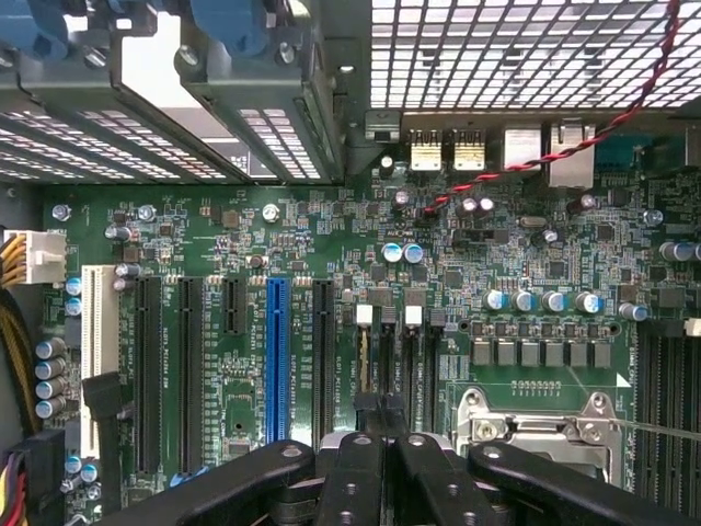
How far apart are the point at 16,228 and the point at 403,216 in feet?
0.58

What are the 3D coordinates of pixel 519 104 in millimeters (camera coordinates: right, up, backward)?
(61, 58, -152)

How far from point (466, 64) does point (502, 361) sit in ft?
0.40

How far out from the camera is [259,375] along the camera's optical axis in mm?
199

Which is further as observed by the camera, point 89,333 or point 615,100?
point 89,333

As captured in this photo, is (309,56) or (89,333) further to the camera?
(89,333)

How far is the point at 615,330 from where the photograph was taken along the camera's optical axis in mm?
191

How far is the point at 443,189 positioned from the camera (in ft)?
0.64

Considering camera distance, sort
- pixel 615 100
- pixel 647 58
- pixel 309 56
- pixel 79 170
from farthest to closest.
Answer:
pixel 79 170
pixel 615 100
pixel 647 58
pixel 309 56

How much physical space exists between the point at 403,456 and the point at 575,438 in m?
0.13

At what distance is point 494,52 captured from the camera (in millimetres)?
116

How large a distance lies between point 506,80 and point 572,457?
159mm

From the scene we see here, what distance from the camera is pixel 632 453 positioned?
191 mm

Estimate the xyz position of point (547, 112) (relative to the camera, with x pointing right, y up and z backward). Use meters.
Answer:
(0.073, 0.057, -0.157)

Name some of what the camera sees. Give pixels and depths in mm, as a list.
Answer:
- silver processor socket [526, 421]: 190 mm

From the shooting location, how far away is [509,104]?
0.15 meters

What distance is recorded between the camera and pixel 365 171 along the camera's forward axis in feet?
0.64

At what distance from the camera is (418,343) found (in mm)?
193
